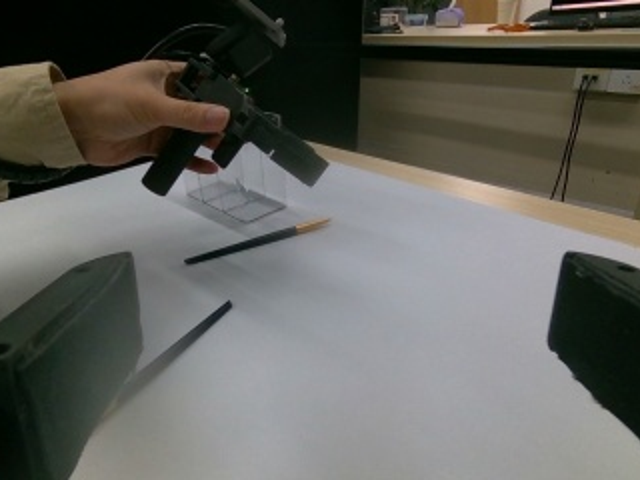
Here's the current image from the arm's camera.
### How far back from the point at [175, 373] is the point at [511, 109] along the optical axis in cm? Just the number.
117.9

### I wonder if the point at [293, 83] is further away from the camera than the point at [291, 227]. Yes or no?
yes

### Guess how far the point at [555, 447] is from the lens. Use cm. Just the number.
21.3

### Could you work out the distance between the point at [291, 227] and the point at [565, 215] in cm? Just the number.
29.3

### Say the depth of the point at [565, 215]. Use cm. Just the number.
47.3

### Give the depth of the point at [145, 421] relative to the camera. Use cm. Just the number.
23.9

